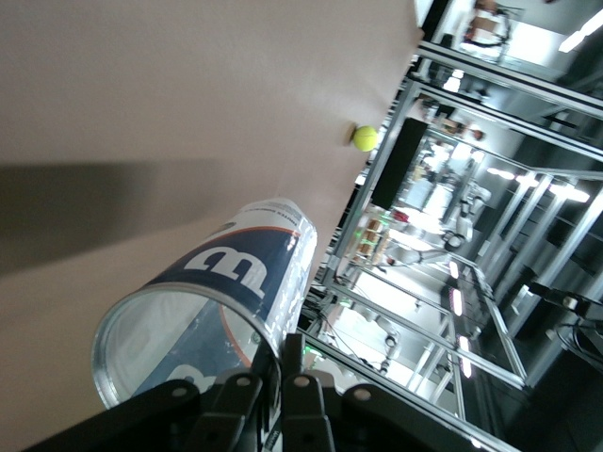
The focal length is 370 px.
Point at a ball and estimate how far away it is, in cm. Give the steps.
Location: (365, 136)
Endpoints: (352, 138), (377, 138)
Apparent size = 377 - 352 = 25 px
Physical size ~ 6.5 cm
Depth = focal length * physical size / apparent size = 370 * 6.5 / 25 = 96.2 cm
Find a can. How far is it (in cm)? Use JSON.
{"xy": [229, 298], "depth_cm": 14.6}
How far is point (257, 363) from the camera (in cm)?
13.5
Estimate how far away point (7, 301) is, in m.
0.253
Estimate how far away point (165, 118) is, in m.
0.313
